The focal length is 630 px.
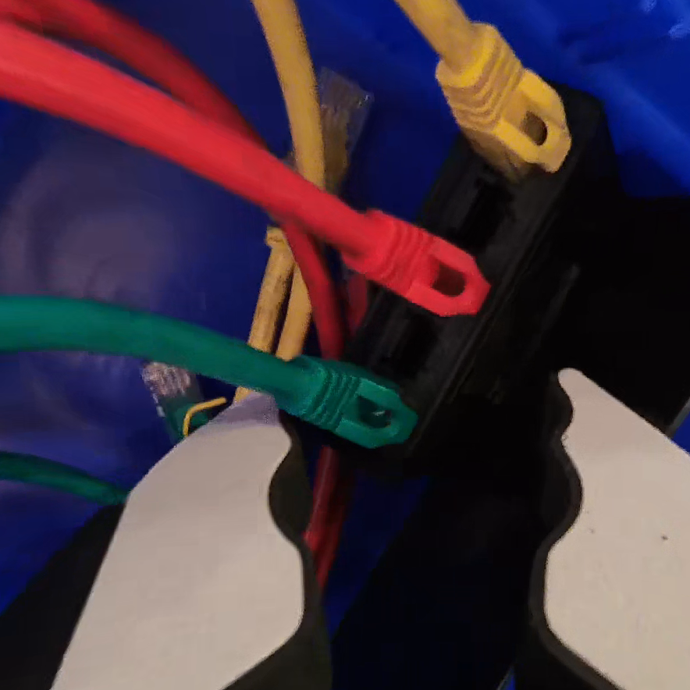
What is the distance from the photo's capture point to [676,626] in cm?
6.4

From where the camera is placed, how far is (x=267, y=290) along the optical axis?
0.489 feet

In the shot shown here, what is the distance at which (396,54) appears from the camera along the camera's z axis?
0.156 m

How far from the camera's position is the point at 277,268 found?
14.8cm

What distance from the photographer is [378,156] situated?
16.3 cm

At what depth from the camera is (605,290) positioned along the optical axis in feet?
0.458

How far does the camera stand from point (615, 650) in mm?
62

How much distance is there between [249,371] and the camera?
0.314ft
